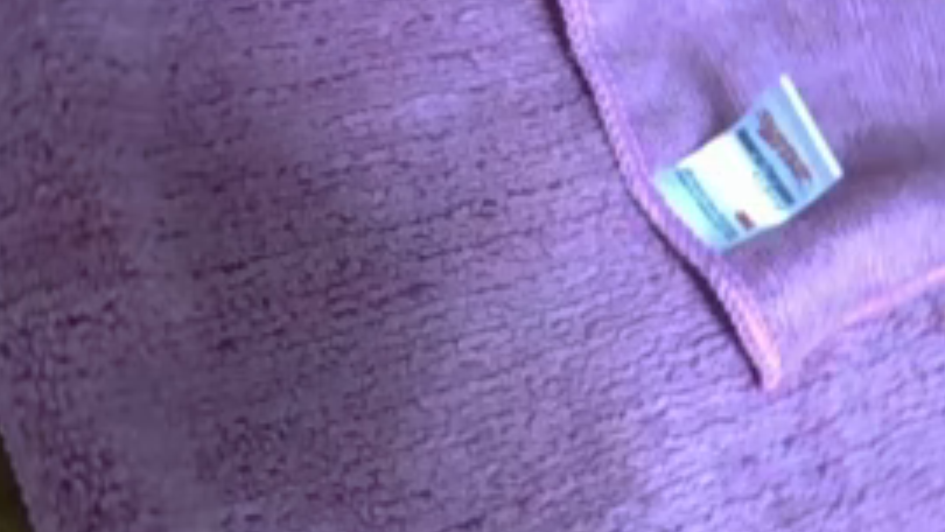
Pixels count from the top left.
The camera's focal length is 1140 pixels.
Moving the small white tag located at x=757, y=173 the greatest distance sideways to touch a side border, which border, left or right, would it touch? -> left
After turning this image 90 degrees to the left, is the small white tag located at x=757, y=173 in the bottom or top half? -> top
